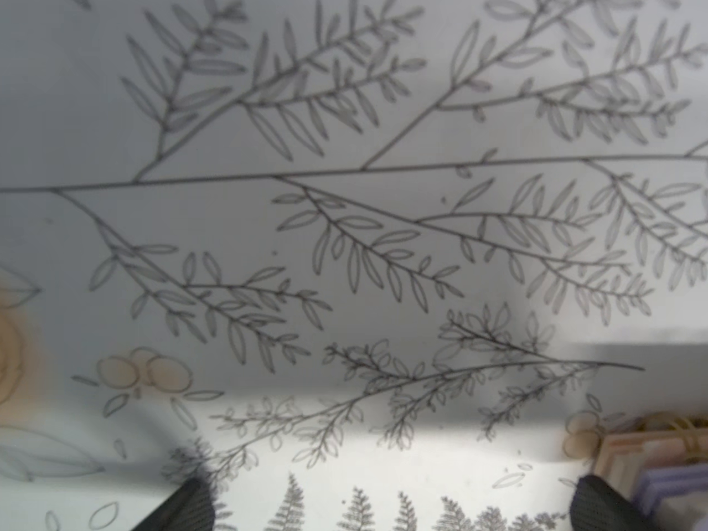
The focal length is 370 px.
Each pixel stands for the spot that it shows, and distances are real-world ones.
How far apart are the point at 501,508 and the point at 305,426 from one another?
0.06 m

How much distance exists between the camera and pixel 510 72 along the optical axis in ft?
0.20

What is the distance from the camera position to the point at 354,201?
7.1 cm

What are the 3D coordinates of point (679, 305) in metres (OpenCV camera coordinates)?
(0.074, 0.009, 0.078)

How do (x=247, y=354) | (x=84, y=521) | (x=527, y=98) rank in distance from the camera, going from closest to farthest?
(x=527, y=98) → (x=247, y=354) → (x=84, y=521)

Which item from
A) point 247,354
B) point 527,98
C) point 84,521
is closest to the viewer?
point 527,98

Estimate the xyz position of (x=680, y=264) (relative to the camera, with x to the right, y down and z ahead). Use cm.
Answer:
(7.0, 0.0, 7.4)

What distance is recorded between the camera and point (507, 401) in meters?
0.09

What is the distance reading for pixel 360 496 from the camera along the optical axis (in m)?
0.10

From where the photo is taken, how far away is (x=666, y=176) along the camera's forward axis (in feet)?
0.22

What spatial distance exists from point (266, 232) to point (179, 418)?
0.05 m

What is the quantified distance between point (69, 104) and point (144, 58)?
0.048 ft

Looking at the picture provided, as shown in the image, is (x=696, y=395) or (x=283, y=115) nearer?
(x=283, y=115)

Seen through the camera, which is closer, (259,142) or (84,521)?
(259,142)

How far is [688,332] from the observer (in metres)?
0.08

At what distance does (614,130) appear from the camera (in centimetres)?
6.5

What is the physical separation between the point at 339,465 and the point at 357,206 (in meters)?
0.07

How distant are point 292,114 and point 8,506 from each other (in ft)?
0.39

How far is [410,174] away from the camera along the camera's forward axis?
0.225 ft

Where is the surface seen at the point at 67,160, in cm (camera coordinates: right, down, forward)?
(-4.8, -1.6, 6.9)

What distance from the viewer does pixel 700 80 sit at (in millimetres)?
61

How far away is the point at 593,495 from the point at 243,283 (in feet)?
0.29

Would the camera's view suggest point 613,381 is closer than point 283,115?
No
